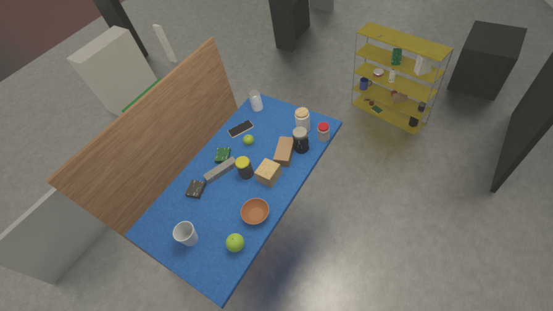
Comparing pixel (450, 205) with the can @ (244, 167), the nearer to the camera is the can @ (244, 167).
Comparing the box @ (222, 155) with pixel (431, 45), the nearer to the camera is the box @ (222, 155).
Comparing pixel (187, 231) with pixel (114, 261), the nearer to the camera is pixel (187, 231).
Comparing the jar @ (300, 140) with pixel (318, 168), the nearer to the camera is the jar @ (300, 140).
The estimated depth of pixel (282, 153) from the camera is 154 centimetres.
